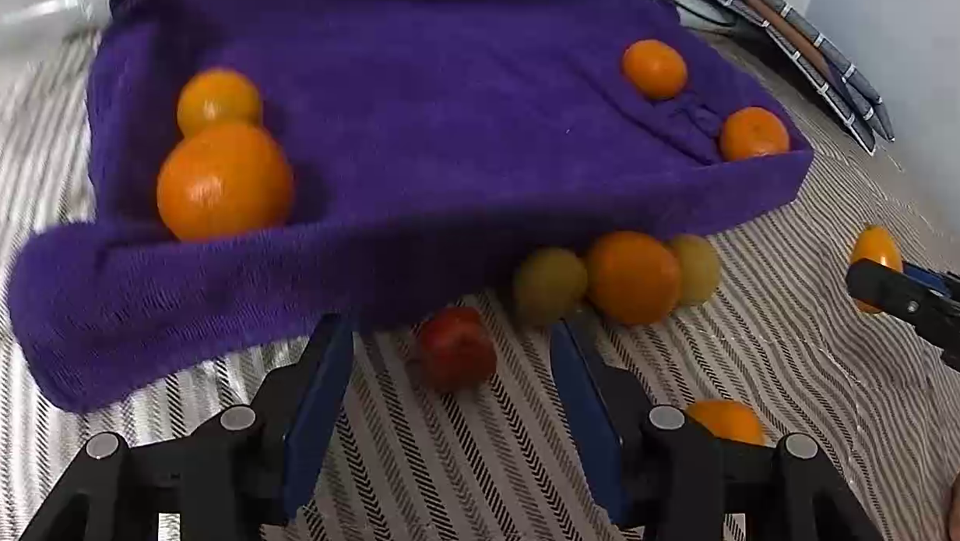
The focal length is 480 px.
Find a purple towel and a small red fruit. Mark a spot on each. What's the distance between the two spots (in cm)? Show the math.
Purple towel: at (420, 98), depth ≈ 22.1 cm
Small red fruit: at (456, 349), depth ≈ 12.5 cm
Difference in the image plane ≈ 9.0 cm
Depth difference = 22.1 - 12.5 = 9.6 cm
Straight-line distance = √(difference in the image plane² + depth difference²) = √(9.0² + 9.6²) = 13.2 cm
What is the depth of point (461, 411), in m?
0.130
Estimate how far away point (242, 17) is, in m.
0.238
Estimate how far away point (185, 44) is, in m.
0.202
